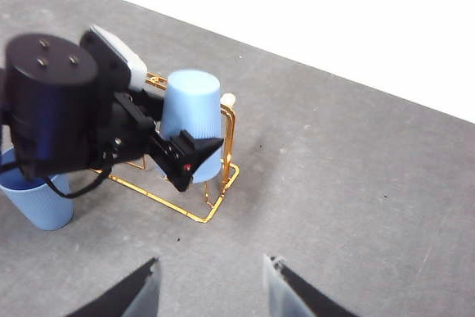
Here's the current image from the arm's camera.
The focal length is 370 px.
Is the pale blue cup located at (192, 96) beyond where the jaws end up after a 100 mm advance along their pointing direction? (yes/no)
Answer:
Yes.
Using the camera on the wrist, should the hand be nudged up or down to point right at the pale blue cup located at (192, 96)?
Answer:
up
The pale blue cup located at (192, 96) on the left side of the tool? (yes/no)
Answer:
Yes.
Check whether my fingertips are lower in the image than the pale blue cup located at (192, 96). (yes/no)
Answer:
Yes.
